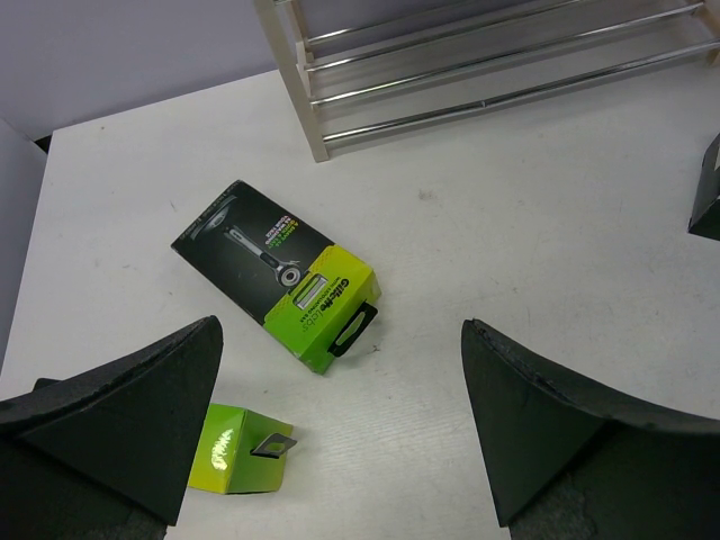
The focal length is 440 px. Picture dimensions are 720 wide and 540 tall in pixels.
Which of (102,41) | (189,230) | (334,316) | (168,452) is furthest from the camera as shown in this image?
(102,41)

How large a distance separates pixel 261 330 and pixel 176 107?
359 millimetres

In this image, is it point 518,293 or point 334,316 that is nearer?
point 334,316

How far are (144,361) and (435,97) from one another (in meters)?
0.496

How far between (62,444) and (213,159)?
516mm

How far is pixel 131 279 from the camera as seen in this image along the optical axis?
19.05 inches

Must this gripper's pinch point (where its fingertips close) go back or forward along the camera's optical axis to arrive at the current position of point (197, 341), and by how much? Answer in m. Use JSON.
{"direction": "back", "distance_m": 0.022}

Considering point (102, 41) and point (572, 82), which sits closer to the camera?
point (572, 82)

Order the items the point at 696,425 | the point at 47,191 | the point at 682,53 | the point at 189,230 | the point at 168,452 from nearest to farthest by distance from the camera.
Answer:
the point at 696,425 < the point at 168,452 < the point at 189,230 < the point at 682,53 < the point at 47,191

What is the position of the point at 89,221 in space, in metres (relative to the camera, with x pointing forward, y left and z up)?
(0.533, 0.327, 0.066)

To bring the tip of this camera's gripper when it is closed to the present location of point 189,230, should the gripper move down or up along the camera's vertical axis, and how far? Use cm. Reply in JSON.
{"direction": "up", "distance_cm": 6.1}

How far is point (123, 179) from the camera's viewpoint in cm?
55.3

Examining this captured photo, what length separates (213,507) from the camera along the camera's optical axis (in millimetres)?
367

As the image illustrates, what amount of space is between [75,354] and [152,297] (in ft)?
0.316

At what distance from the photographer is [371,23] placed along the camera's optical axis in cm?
56.0

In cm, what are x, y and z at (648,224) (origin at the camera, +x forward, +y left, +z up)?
(40.4, -26.8, 4.7)

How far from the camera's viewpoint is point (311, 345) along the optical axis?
14.09 inches

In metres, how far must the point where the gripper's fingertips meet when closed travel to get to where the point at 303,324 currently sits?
0.222

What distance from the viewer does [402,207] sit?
1.512 ft

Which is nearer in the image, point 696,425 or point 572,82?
point 696,425

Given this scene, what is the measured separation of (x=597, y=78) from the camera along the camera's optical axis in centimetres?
47.9

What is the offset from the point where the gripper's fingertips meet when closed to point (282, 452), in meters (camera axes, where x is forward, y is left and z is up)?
(0.207, 0.055, -0.126)

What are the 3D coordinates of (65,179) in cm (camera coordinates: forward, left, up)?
(57.2, 38.2, 12.5)

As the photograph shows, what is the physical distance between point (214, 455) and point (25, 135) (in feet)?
1.947

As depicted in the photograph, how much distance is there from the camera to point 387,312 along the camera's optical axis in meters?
0.414

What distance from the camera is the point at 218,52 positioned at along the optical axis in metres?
0.565

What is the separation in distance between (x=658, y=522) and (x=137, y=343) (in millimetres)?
472
